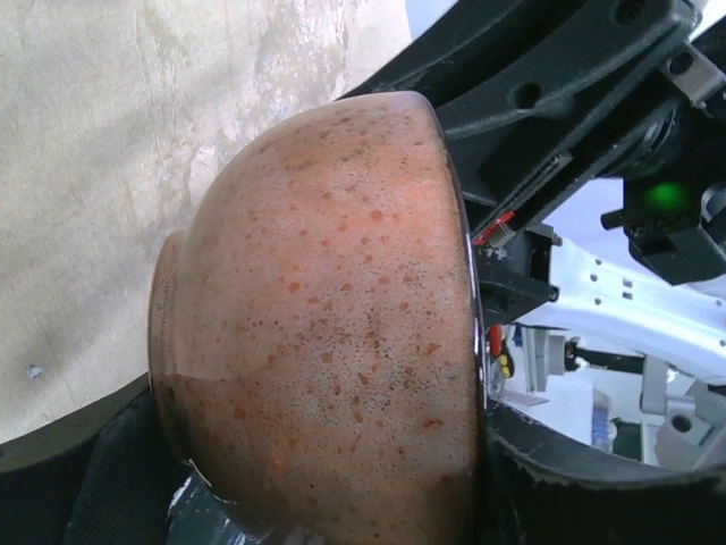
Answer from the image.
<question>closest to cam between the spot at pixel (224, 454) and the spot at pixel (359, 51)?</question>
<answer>Pretty sure it's the spot at pixel (224, 454).</answer>
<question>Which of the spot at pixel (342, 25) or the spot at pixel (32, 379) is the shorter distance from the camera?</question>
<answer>The spot at pixel (32, 379) is closer to the camera.</answer>
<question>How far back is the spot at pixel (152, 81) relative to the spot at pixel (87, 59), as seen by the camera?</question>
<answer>About 3.2 cm further away.</answer>
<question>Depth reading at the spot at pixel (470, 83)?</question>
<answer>It's about 16.7 cm away.</answer>
